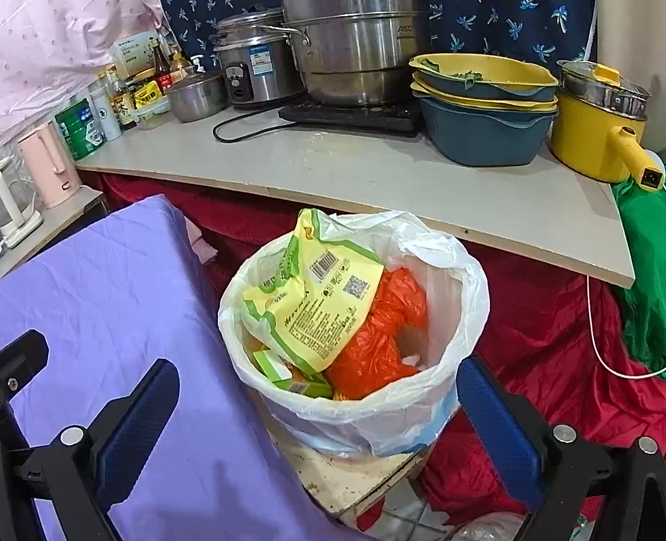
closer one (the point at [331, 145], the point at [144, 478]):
the point at [144, 478]
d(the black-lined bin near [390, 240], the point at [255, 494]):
not in view
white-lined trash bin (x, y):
[451, 282]
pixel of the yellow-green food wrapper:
[316, 303]
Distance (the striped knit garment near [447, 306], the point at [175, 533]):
no striped knit garment in this image
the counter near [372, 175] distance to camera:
47.2 cm
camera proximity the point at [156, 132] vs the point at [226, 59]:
the point at [226, 59]
